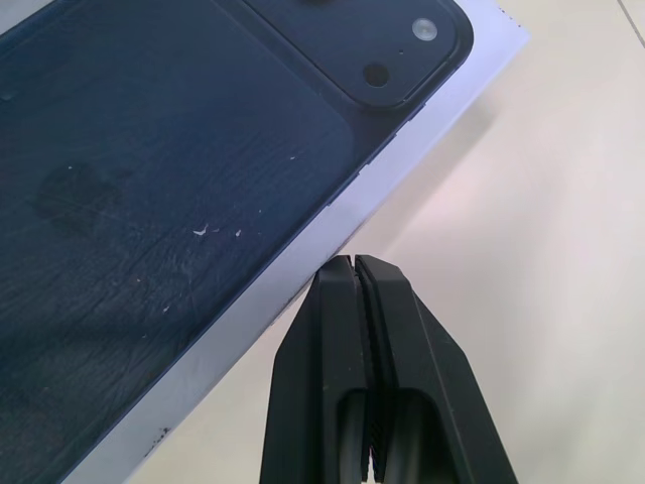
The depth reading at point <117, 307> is 0.086 metres.
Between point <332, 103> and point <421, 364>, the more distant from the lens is point <332, 103>.
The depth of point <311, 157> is 0.098 metres.
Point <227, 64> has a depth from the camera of 0.099 metres.
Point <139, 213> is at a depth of 0.090 metres.
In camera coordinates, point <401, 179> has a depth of 0.102 metres.
